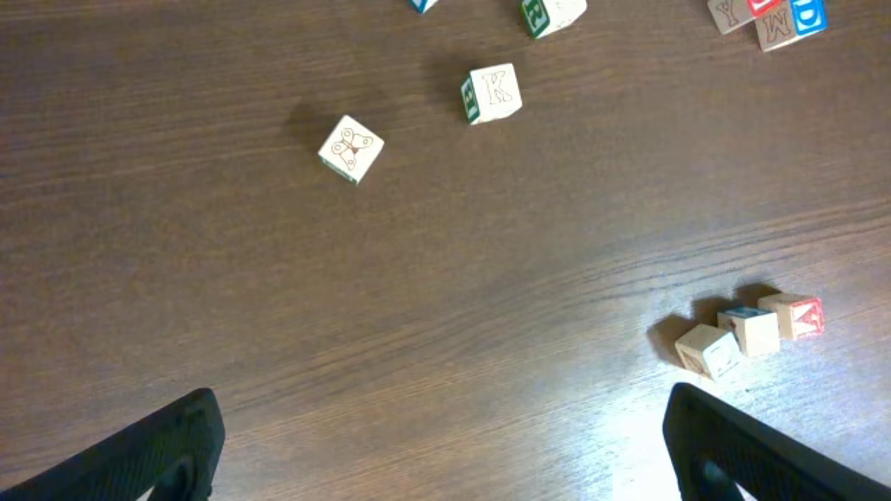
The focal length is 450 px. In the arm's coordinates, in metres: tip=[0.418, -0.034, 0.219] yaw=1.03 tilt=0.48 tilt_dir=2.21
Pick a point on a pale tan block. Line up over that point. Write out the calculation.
Pale tan block: at (706, 347)
Where the gripper would land: (382, 294)
Offset right in the image ~ 0.246 m
Offset up in the image ~ -0.041 m
Image right, in the arm's axes = (cos(yaw), sin(yaw)) = (cos(1.03), sin(1.03)) = (0.515, 0.857)
Image up, in the arm's axes = (-sin(yaw), cos(yaw)) = (-0.857, 0.515)
Move = offset right * image right + offset up * image up = 0.246 * (0.515, 0.857) + (-0.041) * (-0.857, 0.515) = (0.162, 0.190) m
Target = tip + move = (0.418, -0.034) + (0.162, 0.190) = (0.580, 0.156) m
Length of the move = sqrt(0.162**2 + 0.190**2) = 0.250 m
Already lined up (within 0.02 m)? 0.250 >= 0.02, so no
